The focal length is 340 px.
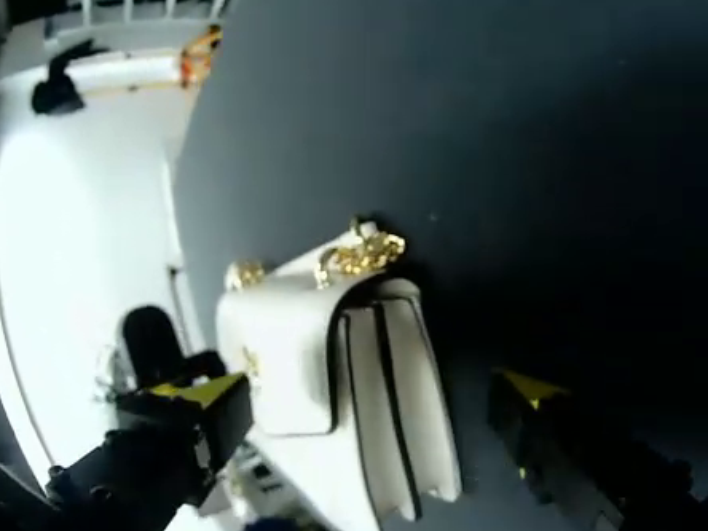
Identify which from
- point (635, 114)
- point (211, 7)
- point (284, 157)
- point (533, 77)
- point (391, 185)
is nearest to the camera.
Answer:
point (635, 114)

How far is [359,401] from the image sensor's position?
0.123 metres

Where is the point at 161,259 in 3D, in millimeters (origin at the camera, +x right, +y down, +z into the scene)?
(-1465, -34, 2292)

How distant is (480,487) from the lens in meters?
0.132

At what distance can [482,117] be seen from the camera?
0.332ft

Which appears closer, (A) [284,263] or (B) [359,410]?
(B) [359,410]

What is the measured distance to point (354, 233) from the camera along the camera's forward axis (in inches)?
5.88

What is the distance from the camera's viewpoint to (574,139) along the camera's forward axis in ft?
0.254

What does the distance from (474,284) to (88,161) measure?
114.62 inches

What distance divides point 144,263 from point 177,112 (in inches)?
51.94

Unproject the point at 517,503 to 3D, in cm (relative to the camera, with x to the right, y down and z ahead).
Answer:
(7.3, 11.0, 11.4)

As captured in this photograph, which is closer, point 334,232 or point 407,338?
point 407,338

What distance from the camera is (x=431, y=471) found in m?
0.140

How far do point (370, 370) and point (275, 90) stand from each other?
208mm

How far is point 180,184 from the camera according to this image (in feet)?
2.348

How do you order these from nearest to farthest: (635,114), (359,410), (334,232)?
(635,114), (359,410), (334,232)

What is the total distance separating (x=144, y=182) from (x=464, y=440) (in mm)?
2793

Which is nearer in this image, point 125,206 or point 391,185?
point 391,185

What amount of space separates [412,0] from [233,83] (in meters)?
0.258

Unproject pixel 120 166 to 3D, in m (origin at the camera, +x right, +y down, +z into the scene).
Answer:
(-1.841, -0.747, 2.117)

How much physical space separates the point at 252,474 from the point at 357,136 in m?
2.797

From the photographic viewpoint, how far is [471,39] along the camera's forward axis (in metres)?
0.095

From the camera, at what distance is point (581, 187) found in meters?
0.080
